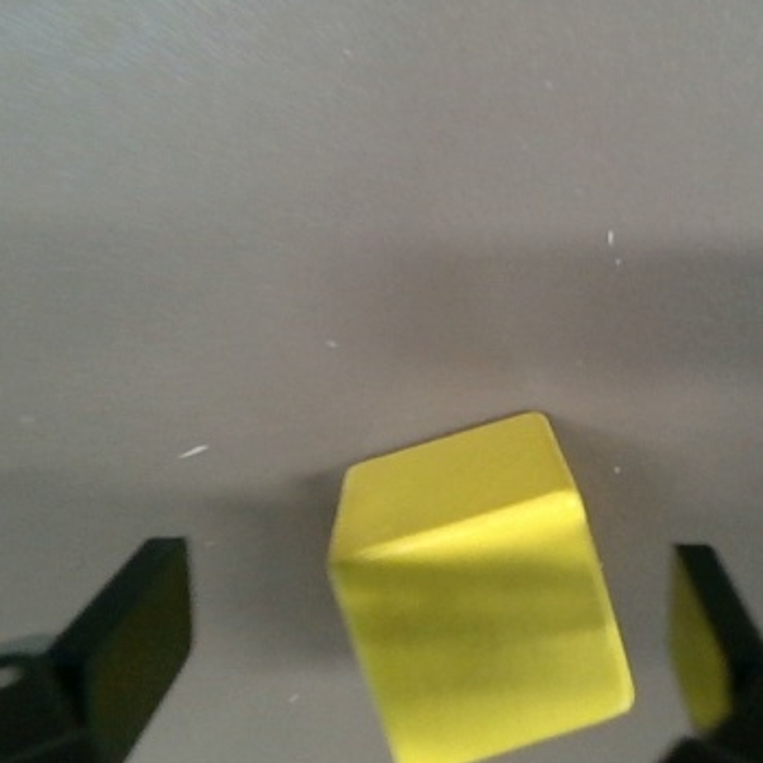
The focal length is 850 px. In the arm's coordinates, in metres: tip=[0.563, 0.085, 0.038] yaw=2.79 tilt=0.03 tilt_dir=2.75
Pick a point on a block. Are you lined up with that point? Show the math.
Block: pixel (467, 578)
Spot straight below the gripper: (438, 567)
Gap right in the picture ≈ 0.006 m
Gap up in the picture ≈ 0.001 m
Picture right, in the arm's axes = (cos(yaw), sin(yaw)) = (cos(2.79), sin(2.79)) = (-0.939, 0.344)
Picture up, in the arm's axes = (-sin(yaw), cos(yaw)) = (-0.344, -0.939)
Move = gap right × picture right + gap up × picture up = 0.006 × (-0.939, 0.344) + 0.001 × (-0.344, -0.939) = (-0.006, 0.001) m
Goal = tip + move = (0.563, 0.085) + (-0.006, 0.001) = (0.557, 0.086) m
Length of the move = √((-0.006)² + 0.001²) = 0.006 m
Lined up (within 0.02 m)? 0.006 < 0.02, so yes
